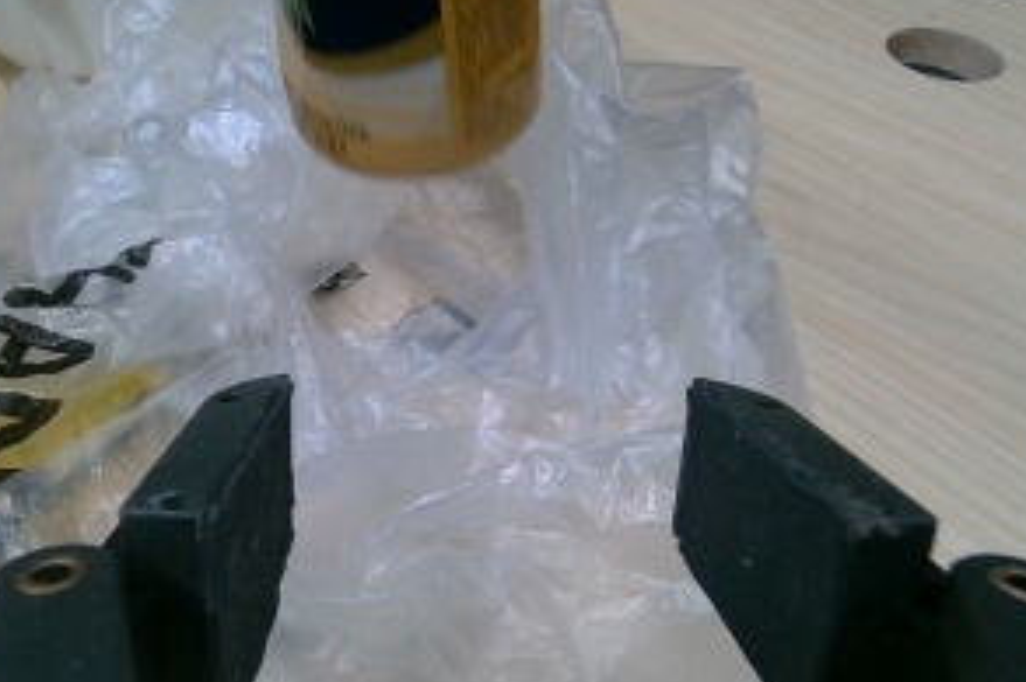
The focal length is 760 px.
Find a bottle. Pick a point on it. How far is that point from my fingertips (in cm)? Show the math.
Where the fingertips would meet: pixel (472, 418), depth ≈ 11.2 cm
Bottle: pixel (411, 29), depth ≈ 15.1 cm
Ahead = object depth − fingertip depth = 15.1 − 11.2 = 3.9 cm
Right of the fingertips ≈ -0.9 cm
Down from the fingertips ≈ -7.5 cm
Distance = √(ahead² + right² + down²) = √(3.9² + (-0.9)² + (-7.5)²) = 8.5 cm
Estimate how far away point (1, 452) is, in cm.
16.8
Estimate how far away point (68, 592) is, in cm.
6.5
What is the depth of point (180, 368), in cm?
19.4
